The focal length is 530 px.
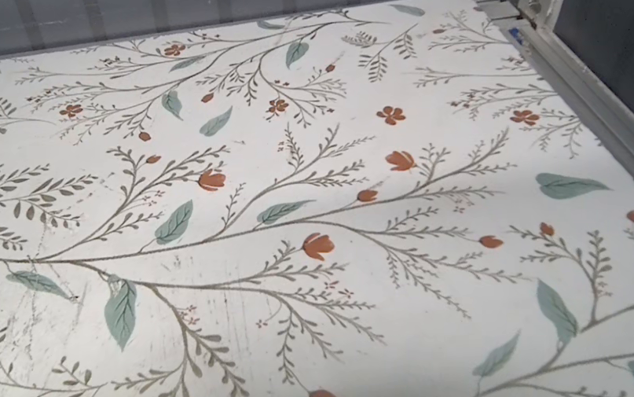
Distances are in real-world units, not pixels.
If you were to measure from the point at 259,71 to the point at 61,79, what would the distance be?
0.488ft

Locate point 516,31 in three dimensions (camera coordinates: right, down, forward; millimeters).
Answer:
(148, -120, 437)

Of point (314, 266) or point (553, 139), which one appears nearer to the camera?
point (314, 266)

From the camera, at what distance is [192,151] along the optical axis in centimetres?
31.3

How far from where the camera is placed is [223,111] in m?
0.341

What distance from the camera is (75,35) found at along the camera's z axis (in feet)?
1.436

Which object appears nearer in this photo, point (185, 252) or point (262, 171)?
point (185, 252)

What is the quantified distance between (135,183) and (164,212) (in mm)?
31

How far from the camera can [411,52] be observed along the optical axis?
38.3cm

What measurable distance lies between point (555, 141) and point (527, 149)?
17 mm

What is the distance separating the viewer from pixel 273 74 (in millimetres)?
368

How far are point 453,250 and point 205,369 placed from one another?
0.127 meters

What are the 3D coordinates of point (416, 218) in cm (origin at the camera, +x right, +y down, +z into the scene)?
(4.7, 0.9, 27.8)

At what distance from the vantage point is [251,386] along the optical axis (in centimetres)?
21.4

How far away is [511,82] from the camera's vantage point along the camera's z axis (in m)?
0.357

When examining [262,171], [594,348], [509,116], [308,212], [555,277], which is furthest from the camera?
[509,116]

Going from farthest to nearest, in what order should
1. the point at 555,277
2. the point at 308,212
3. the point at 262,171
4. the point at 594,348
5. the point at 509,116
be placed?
1. the point at 509,116
2. the point at 262,171
3. the point at 308,212
4. the point at 555,277
5. the point at 594,348

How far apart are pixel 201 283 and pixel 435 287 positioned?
10.7 centimetres

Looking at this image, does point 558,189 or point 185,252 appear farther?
point 558,189

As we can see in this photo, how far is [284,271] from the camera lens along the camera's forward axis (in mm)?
254

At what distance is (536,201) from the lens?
0.939 feet

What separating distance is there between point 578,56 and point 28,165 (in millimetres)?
422

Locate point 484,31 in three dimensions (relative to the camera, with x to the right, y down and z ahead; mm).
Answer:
(113, -111, 398)
